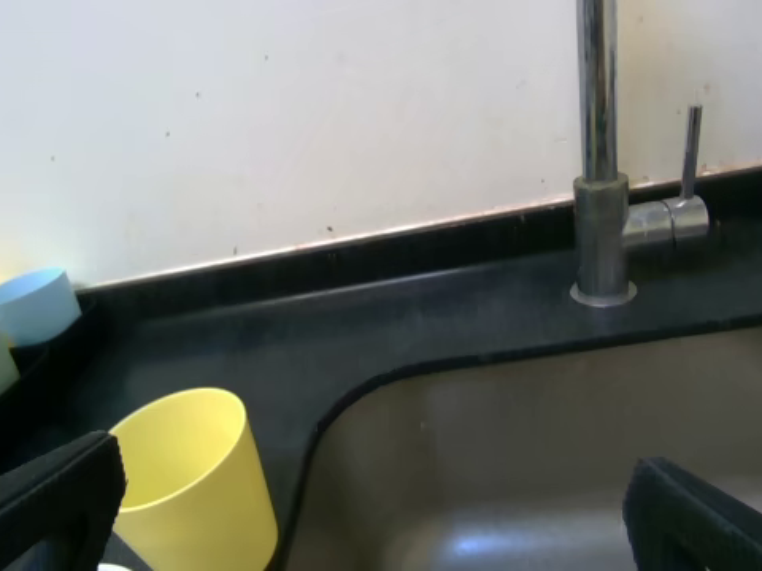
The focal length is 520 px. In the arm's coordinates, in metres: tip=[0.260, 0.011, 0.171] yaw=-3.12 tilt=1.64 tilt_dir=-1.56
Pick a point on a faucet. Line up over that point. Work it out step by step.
Faucet: at (621, 229)
Going straight down, the gripper lands: below the image
Error right in the image ≈ 0.126 m
Error up in the image ≈ 0.259 m
Image right, in the arm's axes = (cos(yaw), sin(yaw)) = (cos(-3.12), sin(-3.12)) = (-1.000, -0.022)
Image up, in the arm's axes = (-sin(yaw), cos(yaw)) = (0.022, -1.000)
Move = error right × image right + error up × image up = 0.126 × (-1.000, -0.022) + 0.259 × (0.022, -1.000) = (-0.120, -0.262) m
Target = tip + move = (0.260, 0.011) + (-0.120, -0.262) = (0.140, -0.251) m
Length of the move = √((-0.120)² + (-0.262)²) = 0.288 m
Lined up before moving (within 0.02 m)? 0.288 ≥ 0.02, so no
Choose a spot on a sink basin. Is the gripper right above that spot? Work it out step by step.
Sink basin: at (473, 462)
Going straight down, the gripper lands: below the image
Error right in the image ≈ 0.002 m
Error up in the image ≈ 0.160 m
Image right, in the arm's axes = (cos(yaw), sin(yaw)) = (cos(-3.12), sin(-3.12)) = (-1.000, -0.022)
Image up, in the arm's axes = (-sin(yaw), cos(yaw)) = (0.022, -1.000)
Move = error right × image right + error up × image up = 0.002 × (-1.000, -0.022) + 0.160 × (0.022, -1.000) = (0.002, -0.160) m
Target = tip + move = (0.260, 0.011) + (0.002, -0.160) = (0.262, -0.149) m
Length of the move = √(0.002² + (-0.160)²) = 0.160 m
Lined up (within 0.02 m)? 0.160 ≥ 0.02, so no
